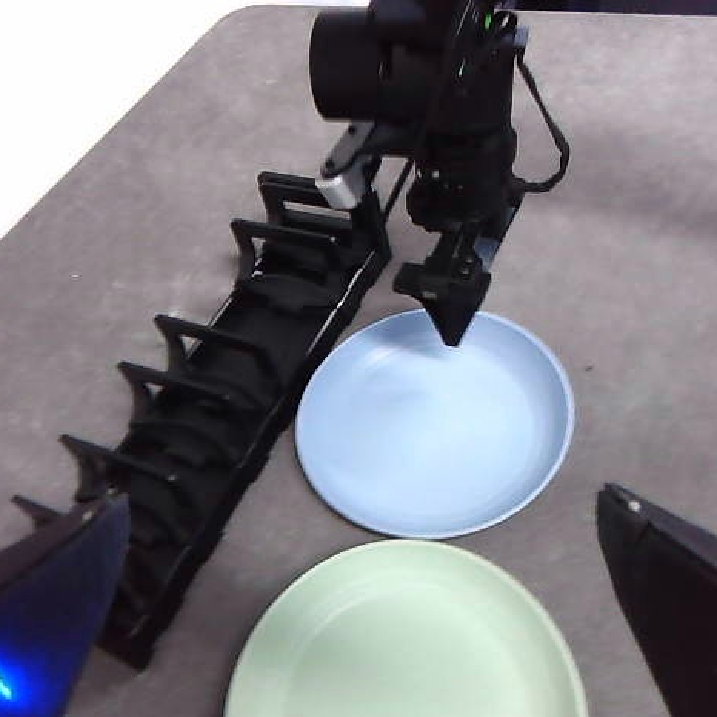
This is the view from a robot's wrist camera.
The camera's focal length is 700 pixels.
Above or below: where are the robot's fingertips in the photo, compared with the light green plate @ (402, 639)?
above
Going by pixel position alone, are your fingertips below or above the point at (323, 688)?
above
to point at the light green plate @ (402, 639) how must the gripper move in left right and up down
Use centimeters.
right: 2 cm and down: 24 cm
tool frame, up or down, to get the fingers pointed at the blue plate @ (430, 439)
down
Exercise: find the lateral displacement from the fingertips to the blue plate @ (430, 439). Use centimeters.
right: 5 cm
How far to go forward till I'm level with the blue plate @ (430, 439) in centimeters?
~35 cm
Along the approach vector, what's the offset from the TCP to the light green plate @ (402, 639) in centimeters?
~23 cm
